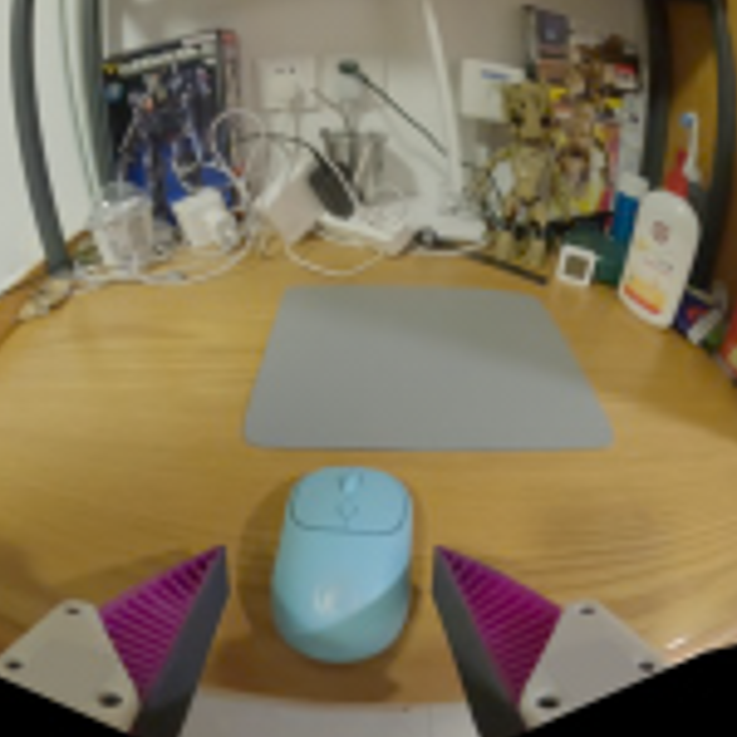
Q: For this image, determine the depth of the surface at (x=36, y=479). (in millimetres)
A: 225 millimetres
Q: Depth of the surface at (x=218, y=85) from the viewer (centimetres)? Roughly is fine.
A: 45 centimetres
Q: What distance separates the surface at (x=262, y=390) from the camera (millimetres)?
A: 304 millimetres
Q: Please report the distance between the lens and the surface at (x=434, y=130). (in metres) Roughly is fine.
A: 0.56 metres
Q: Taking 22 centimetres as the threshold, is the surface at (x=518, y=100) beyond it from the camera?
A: Yes
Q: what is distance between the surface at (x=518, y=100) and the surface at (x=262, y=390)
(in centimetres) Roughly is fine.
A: 46 centimetres
